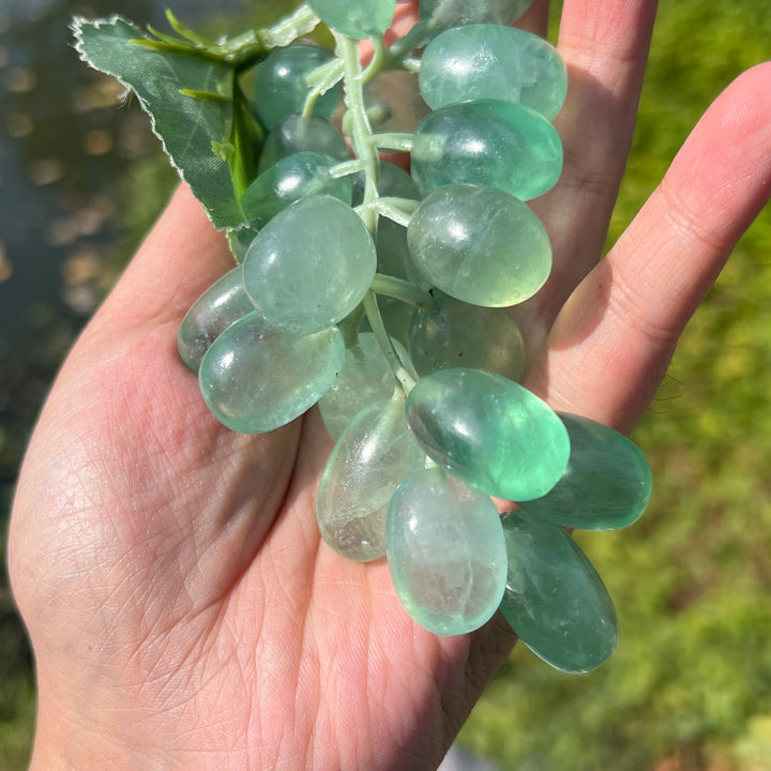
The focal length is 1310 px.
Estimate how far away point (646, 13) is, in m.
0.245
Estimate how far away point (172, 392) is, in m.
0.237
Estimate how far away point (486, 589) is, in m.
0.196
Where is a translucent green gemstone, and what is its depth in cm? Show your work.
Position in the image: (446, 552)
Edges: (426, 470), (463, 633)
Size in the image = sqrt((463 - 426)**2 + (633 - 470)**2) = 167 px
Actual size ~ 2.5 cm
Distance from the camera = focal length * actual size / size in the image = 1310 * 2.5 / 167 = 19.6 cm
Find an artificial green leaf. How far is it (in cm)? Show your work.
Position in the image: (180, 106)
Edges: (109, 18), (242, 222)
Size in the image = sqrt((242 - 109)**2 + (222 - 18)**2) = 244 px
Actual size ~ 4.2 cm
Distance from the camera = focal length * actual size / size in the image = 1310 * 4.2 / 244 = 22.5 cm
